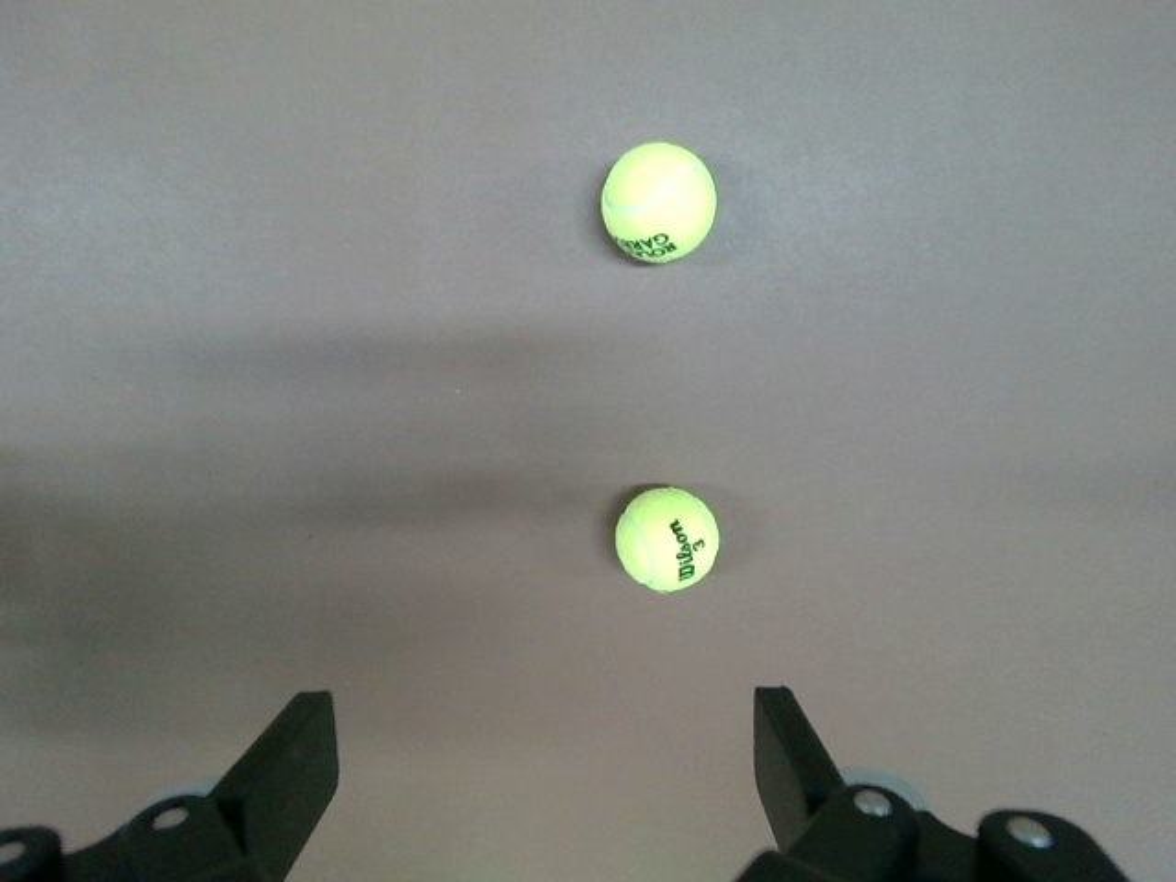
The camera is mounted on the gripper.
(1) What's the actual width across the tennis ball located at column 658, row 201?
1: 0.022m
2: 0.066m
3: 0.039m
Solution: 2
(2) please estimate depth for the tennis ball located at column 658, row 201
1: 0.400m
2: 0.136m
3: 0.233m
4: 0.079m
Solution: 1
